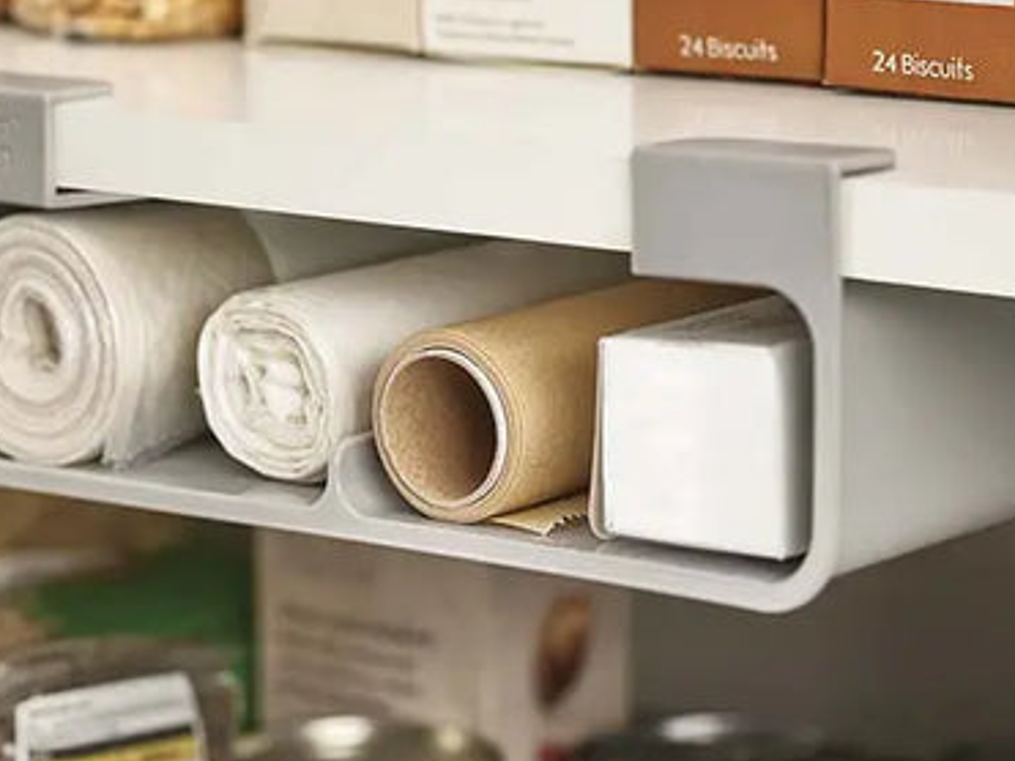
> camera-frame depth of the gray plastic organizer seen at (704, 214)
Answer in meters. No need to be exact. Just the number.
1.07
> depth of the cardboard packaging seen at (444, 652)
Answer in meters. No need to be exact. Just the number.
1.41
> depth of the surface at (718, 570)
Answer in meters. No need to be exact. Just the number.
1.08
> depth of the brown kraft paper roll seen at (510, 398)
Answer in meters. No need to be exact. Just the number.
1.11
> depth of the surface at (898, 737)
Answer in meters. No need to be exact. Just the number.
1.44
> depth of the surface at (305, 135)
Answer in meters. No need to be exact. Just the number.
1.14
